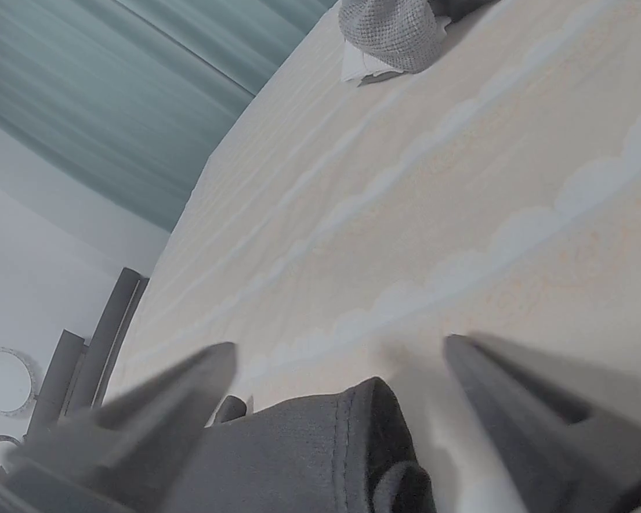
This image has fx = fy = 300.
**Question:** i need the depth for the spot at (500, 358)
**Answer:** 8.3 cm

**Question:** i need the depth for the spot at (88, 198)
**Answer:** 208.7 cm

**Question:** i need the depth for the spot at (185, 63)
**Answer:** 127.0 cm

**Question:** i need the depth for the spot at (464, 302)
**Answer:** 10.2 cm

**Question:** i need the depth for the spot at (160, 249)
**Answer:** 240.4 cm

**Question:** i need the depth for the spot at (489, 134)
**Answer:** 11.5 cm

